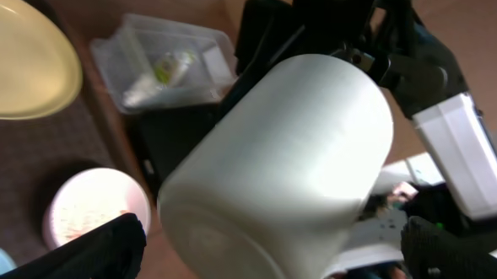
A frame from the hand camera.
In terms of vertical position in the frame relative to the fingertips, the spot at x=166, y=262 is further down.
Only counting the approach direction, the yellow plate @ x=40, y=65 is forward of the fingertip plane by 30.4 centimeters.
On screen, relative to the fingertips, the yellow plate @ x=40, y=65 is higher.
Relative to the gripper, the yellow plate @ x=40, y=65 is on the left.
